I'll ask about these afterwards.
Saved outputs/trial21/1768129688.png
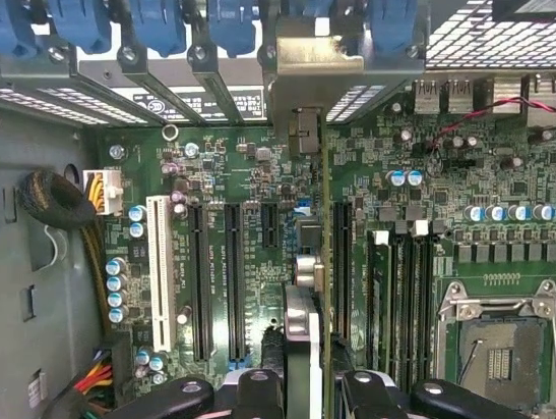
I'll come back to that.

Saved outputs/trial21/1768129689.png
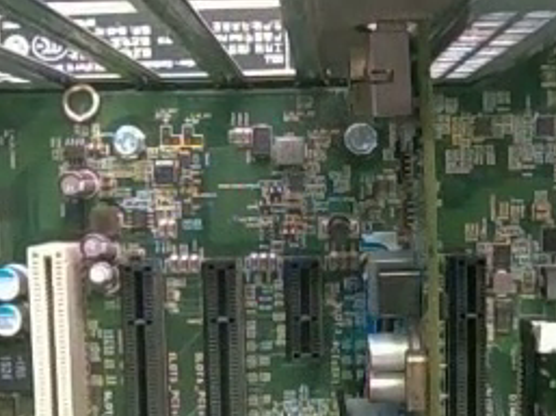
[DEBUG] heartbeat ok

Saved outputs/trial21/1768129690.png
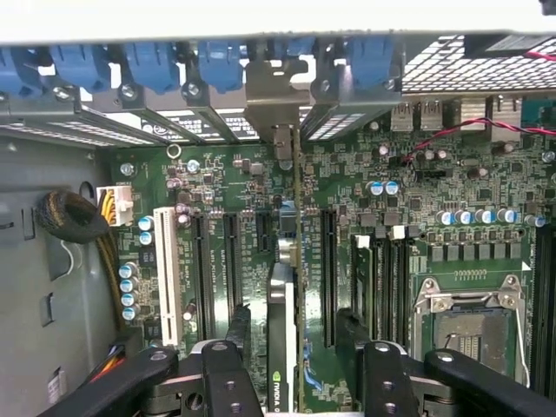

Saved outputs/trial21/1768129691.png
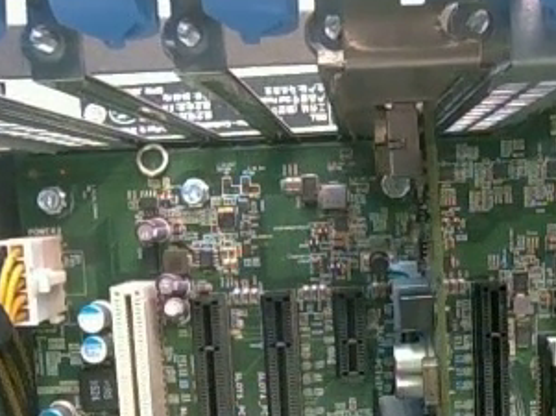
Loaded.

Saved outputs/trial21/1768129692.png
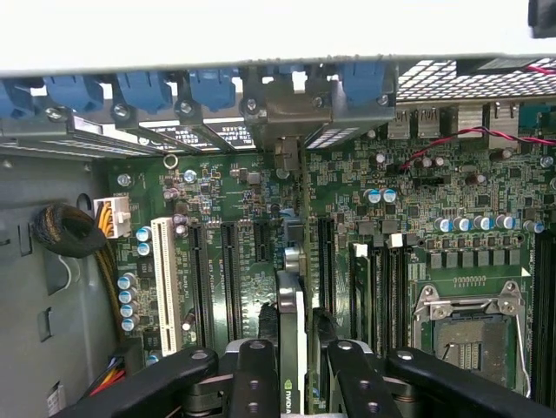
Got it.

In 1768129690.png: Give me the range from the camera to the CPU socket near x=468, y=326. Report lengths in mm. roughly 228 mm
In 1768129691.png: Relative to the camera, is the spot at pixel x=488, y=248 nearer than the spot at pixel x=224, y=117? no
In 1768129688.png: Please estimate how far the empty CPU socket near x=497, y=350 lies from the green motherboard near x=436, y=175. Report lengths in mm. roughly 112 mm
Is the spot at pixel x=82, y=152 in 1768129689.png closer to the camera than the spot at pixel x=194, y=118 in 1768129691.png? no
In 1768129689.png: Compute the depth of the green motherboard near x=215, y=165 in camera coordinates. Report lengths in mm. roughly 219 mm
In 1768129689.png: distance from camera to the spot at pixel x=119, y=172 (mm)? roughly 220 mm
